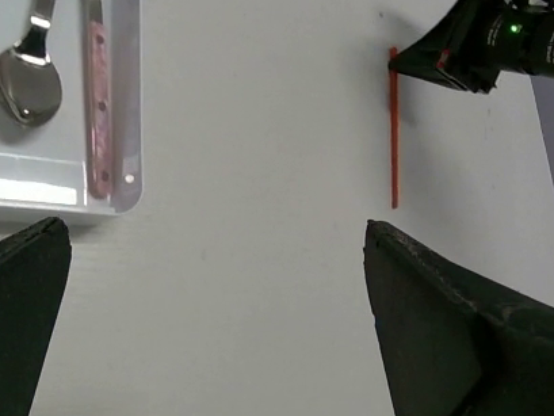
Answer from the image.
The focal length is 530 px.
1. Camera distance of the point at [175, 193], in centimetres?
37.4 centimetres.
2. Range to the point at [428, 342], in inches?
4.1 inches.
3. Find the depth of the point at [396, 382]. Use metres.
0.124 metres.
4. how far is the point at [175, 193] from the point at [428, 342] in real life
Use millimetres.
291 millimetres.
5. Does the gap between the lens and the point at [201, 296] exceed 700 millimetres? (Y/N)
N.
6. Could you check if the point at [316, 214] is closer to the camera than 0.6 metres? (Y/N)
Y.
